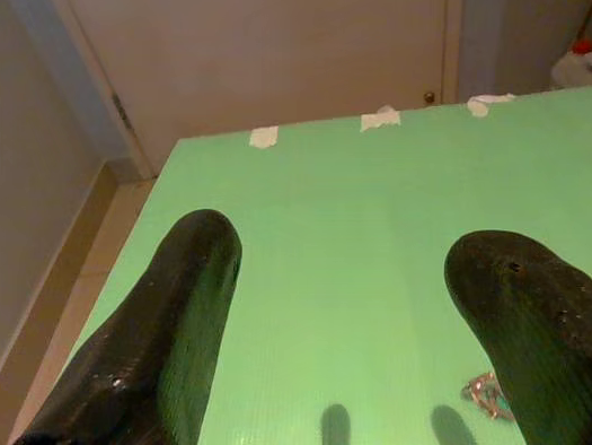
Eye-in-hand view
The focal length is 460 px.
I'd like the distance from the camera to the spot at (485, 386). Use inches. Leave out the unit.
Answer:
10
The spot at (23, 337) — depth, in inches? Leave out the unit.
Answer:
37
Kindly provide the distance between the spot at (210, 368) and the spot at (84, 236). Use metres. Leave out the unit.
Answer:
1.17
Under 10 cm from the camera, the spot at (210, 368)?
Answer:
yes
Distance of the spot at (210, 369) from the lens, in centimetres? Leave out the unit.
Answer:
9
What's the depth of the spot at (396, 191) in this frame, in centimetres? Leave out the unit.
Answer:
40
